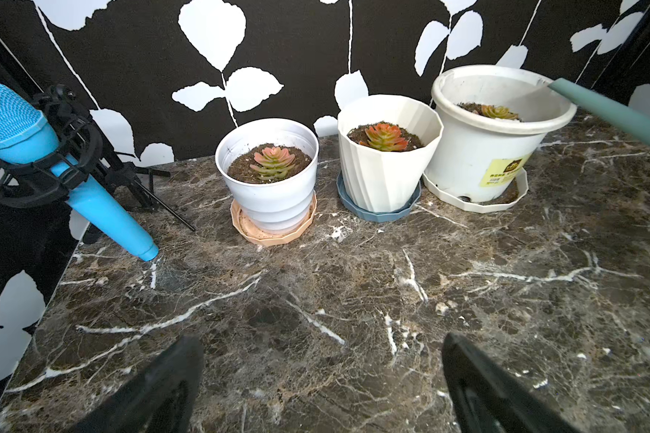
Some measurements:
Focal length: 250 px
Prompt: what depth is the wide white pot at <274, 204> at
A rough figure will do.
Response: 30 centimeters from the camera.

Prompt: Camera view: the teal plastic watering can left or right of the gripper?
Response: right

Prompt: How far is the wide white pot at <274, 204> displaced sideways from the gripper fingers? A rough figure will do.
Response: 6 centimeters to the left to line up with the wide white pot at <274, 204>.

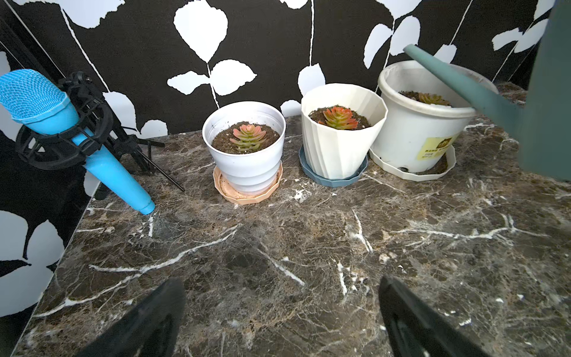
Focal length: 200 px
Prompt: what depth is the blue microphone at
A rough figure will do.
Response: 21 centimeters from the camera.

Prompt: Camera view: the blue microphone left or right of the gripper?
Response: left

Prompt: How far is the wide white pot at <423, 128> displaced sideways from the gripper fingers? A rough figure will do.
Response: 22 centimeters to the right to line up with the wide white pot at <423, 128>.

